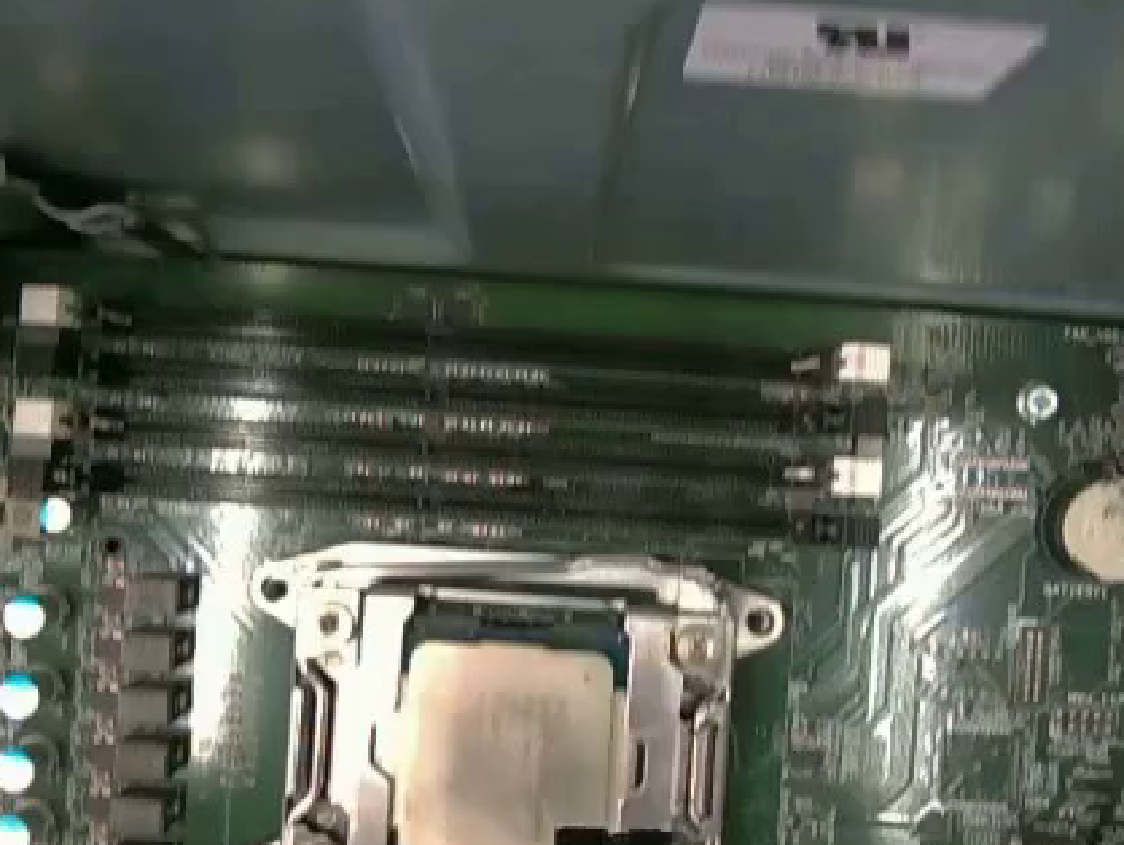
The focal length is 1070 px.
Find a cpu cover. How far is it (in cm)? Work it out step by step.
Pixel: (703, 722)
Edges: (288, 736), (725, 761)
Size in pixels = sqrt((725 - 288)^2 + (761 - 736)^2) = 438 px
Physical size: about 8.3 cm
Depth = focal length * physical size / size in pixels = 1070 * 8.3 / 438 = 20.3 cm
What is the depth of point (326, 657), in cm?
20.3
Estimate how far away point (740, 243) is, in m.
0.177
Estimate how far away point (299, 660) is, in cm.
20.1
